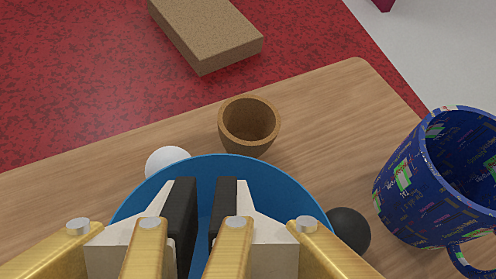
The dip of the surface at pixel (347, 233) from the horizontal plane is 23°.
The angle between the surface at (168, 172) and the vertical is 8°.
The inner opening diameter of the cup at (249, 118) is 4.8cm.
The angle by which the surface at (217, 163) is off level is 82°.
